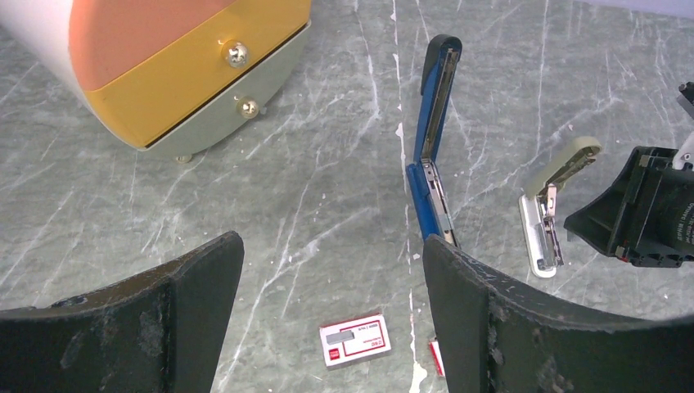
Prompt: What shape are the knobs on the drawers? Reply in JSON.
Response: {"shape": "round"}

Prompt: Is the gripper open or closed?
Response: It is open.

Prompt: So how long's the box located at (354, 341)? A rough figure will do. Use a full sentence.
Response: Physically, the box located at (354, 341) is about 0.07 m in length.

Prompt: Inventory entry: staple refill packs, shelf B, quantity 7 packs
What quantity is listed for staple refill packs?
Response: The listed quantity is 7 packs.

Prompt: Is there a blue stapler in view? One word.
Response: Yes

